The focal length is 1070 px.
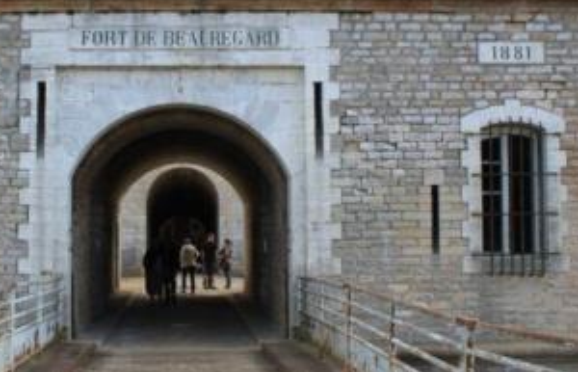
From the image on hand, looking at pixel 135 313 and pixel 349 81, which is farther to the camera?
pixel 135 313

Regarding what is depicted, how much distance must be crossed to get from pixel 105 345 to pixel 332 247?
349 cm

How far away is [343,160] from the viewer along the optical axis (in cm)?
1396

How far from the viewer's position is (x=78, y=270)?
50.5 feet

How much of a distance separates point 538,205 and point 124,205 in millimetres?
21423

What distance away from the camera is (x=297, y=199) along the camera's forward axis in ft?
46.2

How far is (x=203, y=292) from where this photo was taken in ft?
89.5

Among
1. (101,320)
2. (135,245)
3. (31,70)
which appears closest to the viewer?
(31,70)

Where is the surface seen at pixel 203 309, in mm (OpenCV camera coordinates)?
(-1724, 2467, 21589)

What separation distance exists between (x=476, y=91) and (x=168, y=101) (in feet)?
13.1

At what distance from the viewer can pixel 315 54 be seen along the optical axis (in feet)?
45.9

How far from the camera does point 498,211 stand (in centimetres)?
1443

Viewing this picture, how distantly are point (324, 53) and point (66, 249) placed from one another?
4.23m

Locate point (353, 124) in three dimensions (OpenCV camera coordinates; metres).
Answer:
(0.82, -0.80, 14.01)

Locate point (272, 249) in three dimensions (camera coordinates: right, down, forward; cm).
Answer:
(-28, 103, 1763)

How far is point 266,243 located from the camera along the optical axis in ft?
62.4

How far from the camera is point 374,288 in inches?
546

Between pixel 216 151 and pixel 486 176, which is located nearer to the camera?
pixel 486 176

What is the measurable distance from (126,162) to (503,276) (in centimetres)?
896

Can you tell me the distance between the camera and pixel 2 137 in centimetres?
1360

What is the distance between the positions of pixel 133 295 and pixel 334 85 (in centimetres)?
1260

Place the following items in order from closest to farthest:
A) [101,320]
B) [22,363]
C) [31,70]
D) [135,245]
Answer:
[22,363] → [31,70] → [101,320] → [135,245]

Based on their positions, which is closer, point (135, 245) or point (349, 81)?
point (349, 81)
